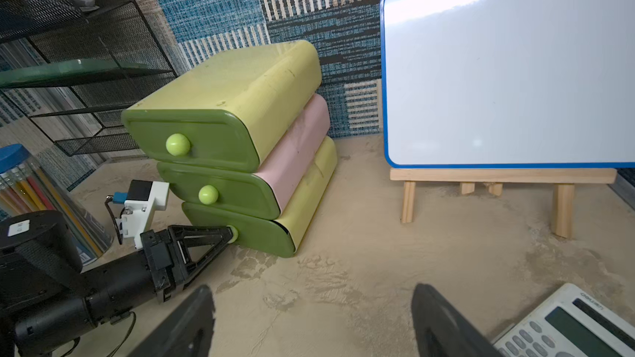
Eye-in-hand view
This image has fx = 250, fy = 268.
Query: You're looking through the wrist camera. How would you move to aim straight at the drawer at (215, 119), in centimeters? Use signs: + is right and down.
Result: (-10.0, -0.9)
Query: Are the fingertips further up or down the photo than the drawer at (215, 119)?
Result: Down
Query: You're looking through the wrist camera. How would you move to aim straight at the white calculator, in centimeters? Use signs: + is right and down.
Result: (23.3, 15.3)
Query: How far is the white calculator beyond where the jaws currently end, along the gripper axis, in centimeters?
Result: 7.3
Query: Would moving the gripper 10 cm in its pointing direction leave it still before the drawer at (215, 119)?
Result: Yes
